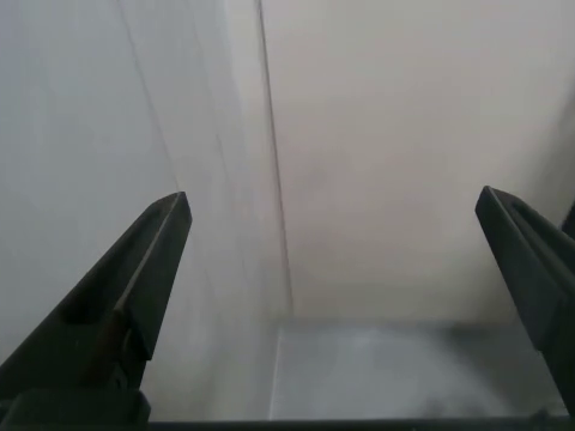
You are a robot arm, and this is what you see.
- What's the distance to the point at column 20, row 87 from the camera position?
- ~144 mm
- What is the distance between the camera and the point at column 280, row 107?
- ~437 mm
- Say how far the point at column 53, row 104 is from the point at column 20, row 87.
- ~15 mm
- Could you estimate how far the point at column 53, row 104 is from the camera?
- ~159 mm
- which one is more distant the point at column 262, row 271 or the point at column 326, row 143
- The point at column 262, row 271
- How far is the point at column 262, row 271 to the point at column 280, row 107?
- ~277 mm
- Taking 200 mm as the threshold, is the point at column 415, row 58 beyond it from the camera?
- Yes
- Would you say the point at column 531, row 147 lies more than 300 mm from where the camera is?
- Yes
